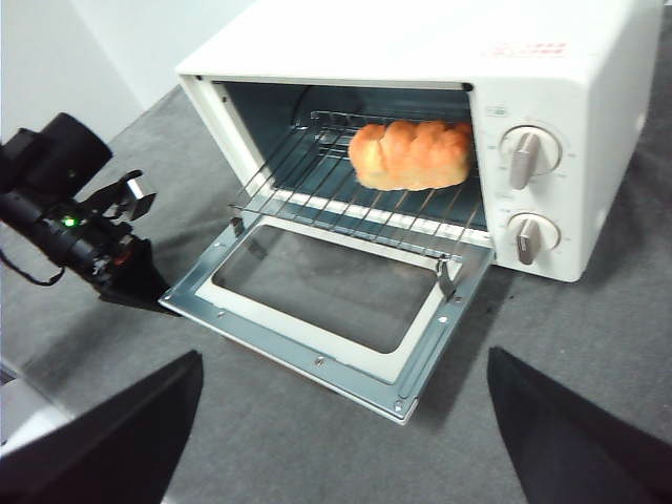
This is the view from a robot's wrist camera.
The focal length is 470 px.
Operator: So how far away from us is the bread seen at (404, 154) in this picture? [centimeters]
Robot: Looks like 39.5 cm.
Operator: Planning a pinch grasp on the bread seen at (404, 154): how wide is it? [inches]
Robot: I'd say 2.2 in.
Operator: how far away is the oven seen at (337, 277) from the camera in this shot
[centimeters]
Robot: Roughly 48.7 cm from the viewpoint.
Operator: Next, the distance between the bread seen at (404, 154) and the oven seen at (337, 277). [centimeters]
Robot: Straight line: 15.3 cm.
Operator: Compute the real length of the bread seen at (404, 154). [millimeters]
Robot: It's 106 mm long.
